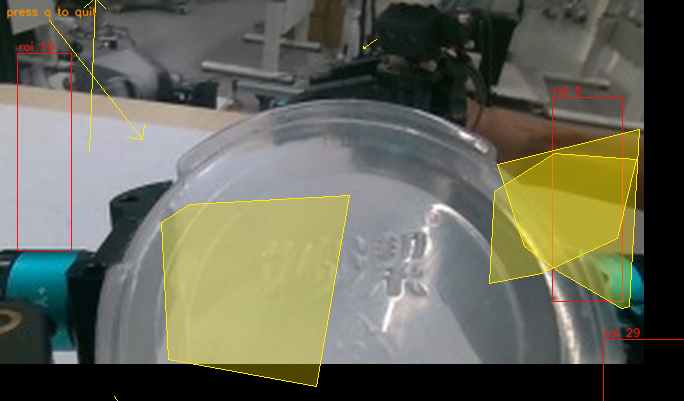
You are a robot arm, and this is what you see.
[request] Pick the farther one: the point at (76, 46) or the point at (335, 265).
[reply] The point at (76, 46).
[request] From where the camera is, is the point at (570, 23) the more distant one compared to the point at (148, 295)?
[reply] Yes.
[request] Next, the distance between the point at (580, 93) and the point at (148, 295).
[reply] 3.239m.
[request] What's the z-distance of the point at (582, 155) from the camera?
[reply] 0.411m.
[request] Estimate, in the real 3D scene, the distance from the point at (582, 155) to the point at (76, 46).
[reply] 2.986m.
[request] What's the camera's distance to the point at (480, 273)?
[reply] 0.076m.
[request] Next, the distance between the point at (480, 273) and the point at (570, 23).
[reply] 4.443m.
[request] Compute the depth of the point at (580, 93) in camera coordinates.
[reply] 2.984m.
